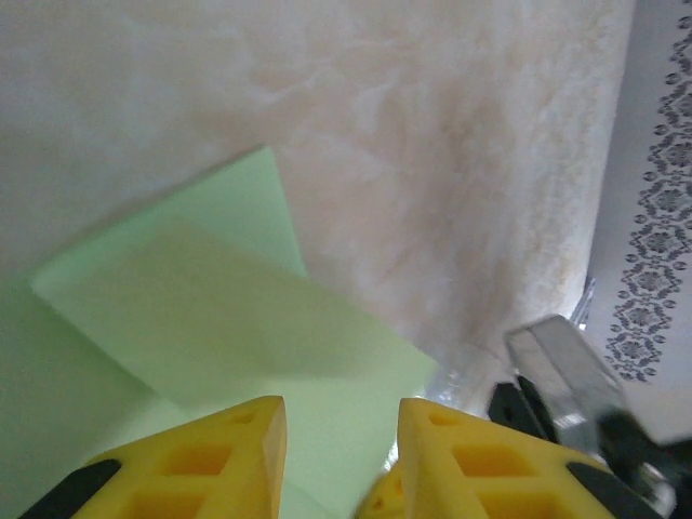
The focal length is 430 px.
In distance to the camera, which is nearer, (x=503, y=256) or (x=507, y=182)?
(x=507, y=182)

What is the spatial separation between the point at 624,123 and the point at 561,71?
348 millimetres

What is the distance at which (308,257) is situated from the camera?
0.419 feet

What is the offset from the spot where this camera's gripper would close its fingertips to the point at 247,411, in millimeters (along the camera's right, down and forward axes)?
(-19, -5, -11)

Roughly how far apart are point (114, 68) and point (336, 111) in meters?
0.063

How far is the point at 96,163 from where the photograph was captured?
0.252 feet

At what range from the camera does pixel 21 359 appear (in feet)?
0.243

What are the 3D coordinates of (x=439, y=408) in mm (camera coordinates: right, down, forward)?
(20, 29, 84)

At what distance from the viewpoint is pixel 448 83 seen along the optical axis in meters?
0.171

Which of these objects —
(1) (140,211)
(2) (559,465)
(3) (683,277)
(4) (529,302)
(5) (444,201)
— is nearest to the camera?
(2) (559,465)

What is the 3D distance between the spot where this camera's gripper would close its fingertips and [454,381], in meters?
0.177

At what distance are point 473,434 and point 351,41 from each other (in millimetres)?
107

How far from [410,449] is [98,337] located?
6.5cm

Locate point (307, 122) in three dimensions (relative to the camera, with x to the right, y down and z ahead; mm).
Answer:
(-9, -38, 115)

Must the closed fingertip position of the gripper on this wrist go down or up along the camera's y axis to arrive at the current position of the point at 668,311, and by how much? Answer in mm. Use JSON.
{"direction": "down", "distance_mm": 36}

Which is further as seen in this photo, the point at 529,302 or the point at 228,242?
the point at 529,302

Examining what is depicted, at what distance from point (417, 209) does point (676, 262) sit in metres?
0.591

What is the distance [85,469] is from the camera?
6.2 cm

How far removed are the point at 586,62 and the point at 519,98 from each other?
15.8cm

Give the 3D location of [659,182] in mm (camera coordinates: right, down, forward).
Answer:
(422, -107, 554)

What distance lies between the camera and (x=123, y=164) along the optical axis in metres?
0.080

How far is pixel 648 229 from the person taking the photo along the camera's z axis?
1.908ft

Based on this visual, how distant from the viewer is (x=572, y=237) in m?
0.445

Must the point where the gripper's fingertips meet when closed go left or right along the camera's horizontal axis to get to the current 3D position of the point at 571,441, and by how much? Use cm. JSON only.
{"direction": "right", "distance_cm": 7.3}

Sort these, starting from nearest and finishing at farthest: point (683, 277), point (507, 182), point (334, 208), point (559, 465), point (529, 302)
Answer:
point (559, 465), point (334, 208), point (507, 182), point (529, 302), point (683, 277)

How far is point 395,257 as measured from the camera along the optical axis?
16.8cm

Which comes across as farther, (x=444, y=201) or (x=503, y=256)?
(x=503, y=256)
